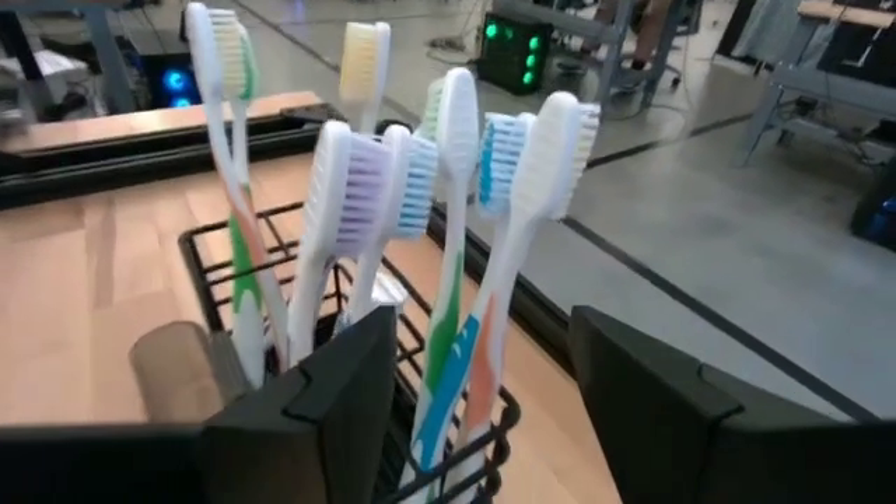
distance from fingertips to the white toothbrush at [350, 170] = 5 centimeters
